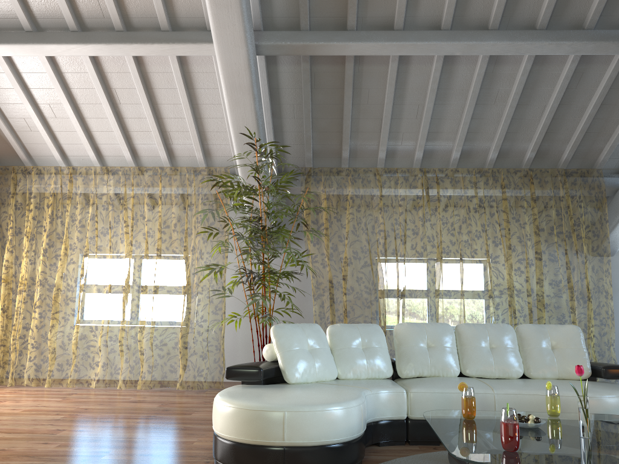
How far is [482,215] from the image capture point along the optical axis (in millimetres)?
11726

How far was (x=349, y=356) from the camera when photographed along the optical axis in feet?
13.0

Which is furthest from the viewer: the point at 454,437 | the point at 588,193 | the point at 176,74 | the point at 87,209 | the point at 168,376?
the point at 87,209

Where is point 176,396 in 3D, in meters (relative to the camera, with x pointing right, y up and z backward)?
(-1.37, -1.70, -5.52)

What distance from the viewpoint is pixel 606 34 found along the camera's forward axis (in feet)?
15.6

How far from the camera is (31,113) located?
19.1 feet

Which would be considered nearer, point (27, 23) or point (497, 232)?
point (27, 23)

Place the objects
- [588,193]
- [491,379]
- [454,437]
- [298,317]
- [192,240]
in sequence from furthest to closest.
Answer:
[192,240]
[588,193]
[298,317]
[491,379]
[454,437]

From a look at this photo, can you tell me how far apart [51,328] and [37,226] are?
7.48 metres

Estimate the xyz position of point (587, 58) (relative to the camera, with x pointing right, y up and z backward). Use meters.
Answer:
(2.67, 1.67, -5.15)

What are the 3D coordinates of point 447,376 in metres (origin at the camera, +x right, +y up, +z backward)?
(1.03, -1.08, -4.00)

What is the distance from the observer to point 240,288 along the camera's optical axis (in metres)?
6.99

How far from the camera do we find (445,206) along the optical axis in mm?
11681

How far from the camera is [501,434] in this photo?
219 cm

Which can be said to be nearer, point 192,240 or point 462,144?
point 462,144

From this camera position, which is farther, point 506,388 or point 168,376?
point 168,376

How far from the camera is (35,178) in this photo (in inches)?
584

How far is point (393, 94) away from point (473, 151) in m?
1.35

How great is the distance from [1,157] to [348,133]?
13.8 feet

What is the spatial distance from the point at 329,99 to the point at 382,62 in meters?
0.70

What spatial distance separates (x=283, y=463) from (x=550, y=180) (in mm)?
10332

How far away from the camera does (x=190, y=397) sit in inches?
216

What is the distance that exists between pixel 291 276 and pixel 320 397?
2.06 meters
